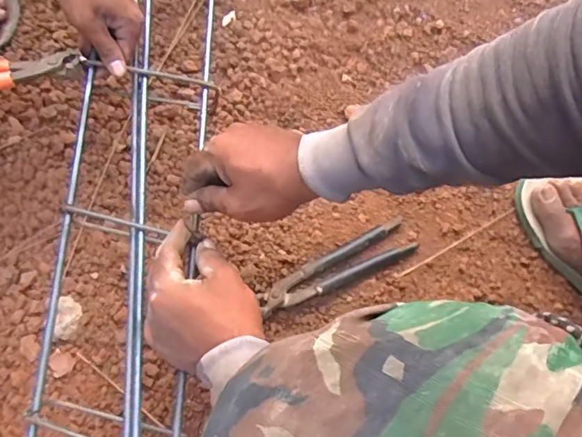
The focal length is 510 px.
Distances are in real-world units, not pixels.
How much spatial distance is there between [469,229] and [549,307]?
14.2 centimetres

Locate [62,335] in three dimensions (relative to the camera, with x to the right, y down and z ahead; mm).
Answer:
(-273, 140, 611)

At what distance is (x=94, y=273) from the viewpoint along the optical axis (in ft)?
2.084

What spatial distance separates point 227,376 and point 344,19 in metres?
0.536

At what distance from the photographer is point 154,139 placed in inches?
26.63

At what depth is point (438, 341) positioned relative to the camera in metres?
0.225

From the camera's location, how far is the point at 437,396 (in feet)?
0.647

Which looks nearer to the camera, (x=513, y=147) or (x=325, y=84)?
(x=513, y=147)

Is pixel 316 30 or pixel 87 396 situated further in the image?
pixel 316 30

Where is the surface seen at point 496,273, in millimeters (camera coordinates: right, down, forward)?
(262, 71, 651)

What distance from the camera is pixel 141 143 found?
0.547m

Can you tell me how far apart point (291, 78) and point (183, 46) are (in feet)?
0.522

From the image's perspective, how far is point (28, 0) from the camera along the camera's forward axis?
0.724 m

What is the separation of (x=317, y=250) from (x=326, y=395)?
45.2 cm

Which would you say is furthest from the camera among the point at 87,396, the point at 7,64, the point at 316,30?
the point at 316,30

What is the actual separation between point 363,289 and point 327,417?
1.503ft

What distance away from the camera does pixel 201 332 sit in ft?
1.360

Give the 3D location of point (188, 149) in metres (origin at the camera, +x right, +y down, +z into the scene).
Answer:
(-0.136, -0.092, 0.677)

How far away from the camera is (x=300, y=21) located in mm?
729

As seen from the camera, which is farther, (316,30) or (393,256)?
(316,30)

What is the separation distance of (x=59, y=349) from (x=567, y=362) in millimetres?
557

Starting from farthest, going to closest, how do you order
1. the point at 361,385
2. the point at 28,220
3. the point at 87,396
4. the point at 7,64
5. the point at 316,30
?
the point at 316,30, the point at 28,220, the point at 87,396, the point at 7,64, the point at 361,385

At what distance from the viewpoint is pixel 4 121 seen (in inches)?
27.02
